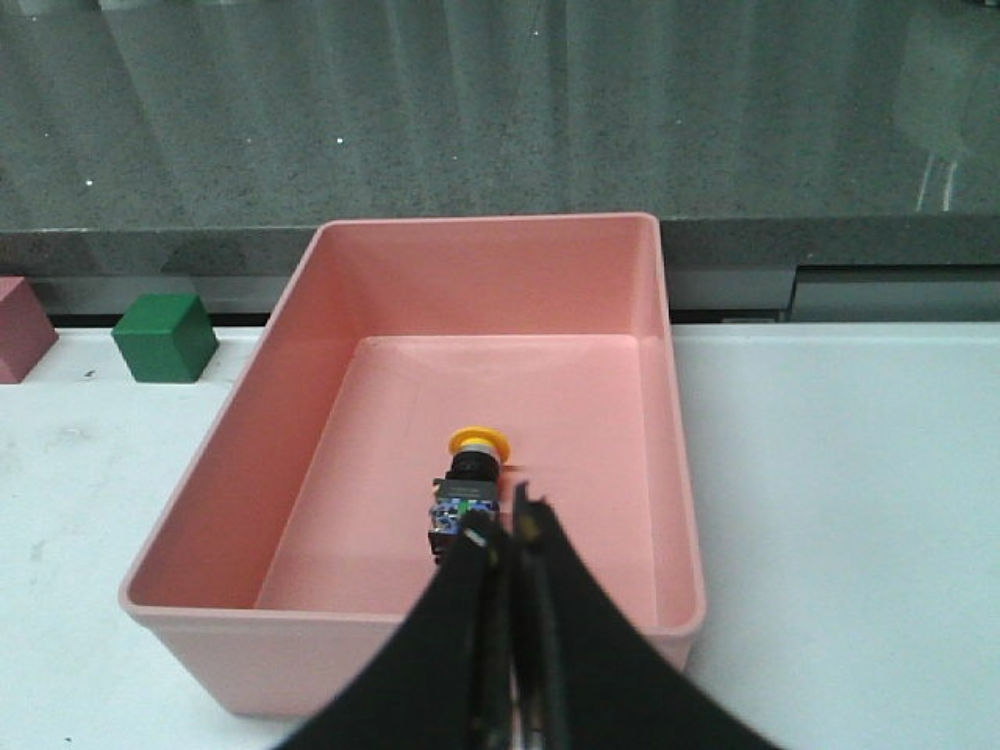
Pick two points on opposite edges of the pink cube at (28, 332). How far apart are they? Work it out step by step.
Physical span: about 6.7 cm
Endpoints: (28, 285), (28, 371)
Span in the image = 371 - 285 = 86 px
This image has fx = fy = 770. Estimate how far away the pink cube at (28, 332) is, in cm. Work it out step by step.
Distance from the camera = focal length * physical span / span in the image = 770 * 6.7 / 86 = 60.0 cm
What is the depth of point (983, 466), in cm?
46.5
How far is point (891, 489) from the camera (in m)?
0.457
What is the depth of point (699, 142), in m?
0.618
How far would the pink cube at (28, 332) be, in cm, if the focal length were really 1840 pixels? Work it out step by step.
Distance from the camera = focal length * physical span / span in the image = 1840 * 6.7 / 86 = 143.3 cm
